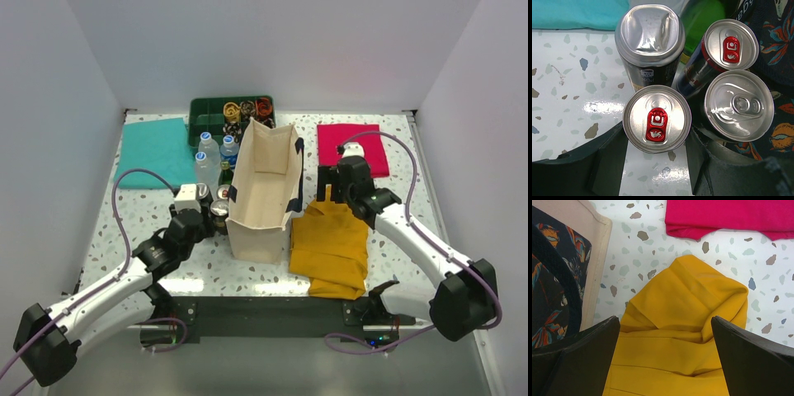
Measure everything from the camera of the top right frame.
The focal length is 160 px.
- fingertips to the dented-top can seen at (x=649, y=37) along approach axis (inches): 1.1
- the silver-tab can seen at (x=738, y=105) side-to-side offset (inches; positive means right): 2.4
